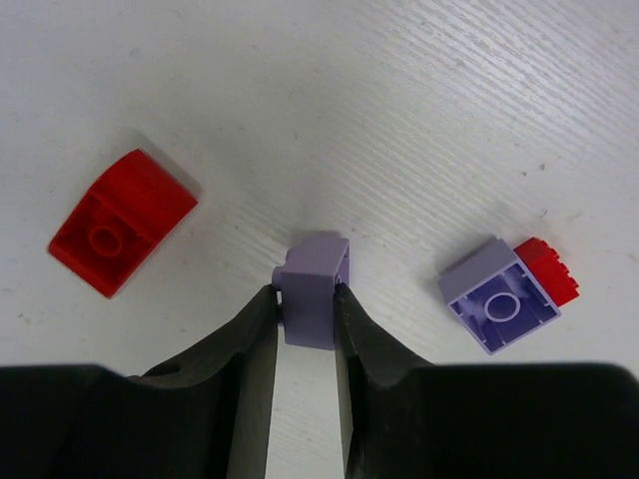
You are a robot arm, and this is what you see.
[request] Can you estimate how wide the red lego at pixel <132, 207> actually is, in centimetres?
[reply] around 3.1 cm
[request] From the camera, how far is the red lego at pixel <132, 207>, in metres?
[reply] around 0.146 m
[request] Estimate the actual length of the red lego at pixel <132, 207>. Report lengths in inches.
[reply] around 2.2 in
